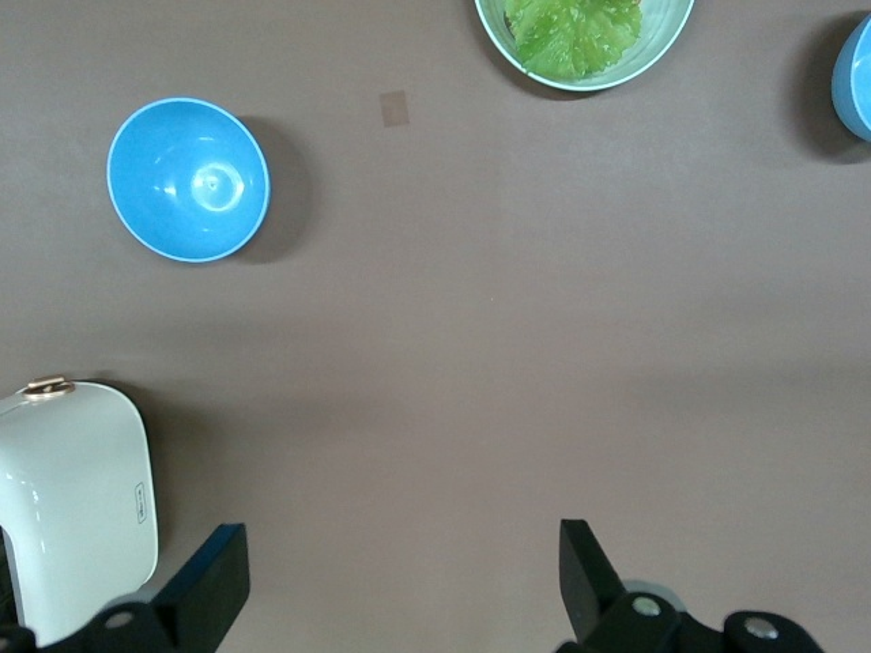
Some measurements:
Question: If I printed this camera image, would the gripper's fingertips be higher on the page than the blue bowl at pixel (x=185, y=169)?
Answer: no

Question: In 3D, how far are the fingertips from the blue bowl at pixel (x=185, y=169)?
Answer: 444 mm

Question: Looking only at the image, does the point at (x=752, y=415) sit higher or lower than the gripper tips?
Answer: higher

